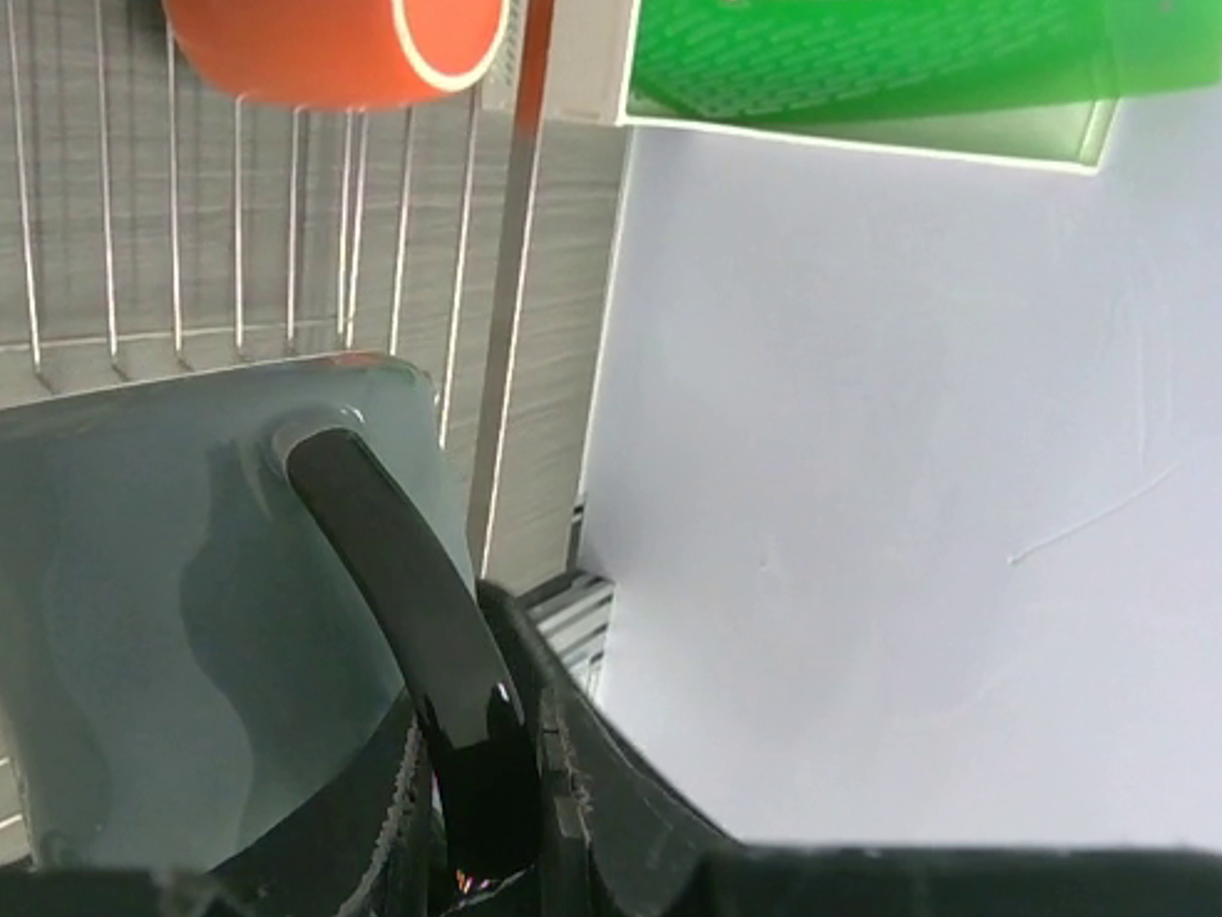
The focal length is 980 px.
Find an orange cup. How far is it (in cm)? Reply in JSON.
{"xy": [306, 36], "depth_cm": 31.8}
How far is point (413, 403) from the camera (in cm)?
16.7
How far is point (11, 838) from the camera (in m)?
0.442
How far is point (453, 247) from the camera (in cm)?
55.3
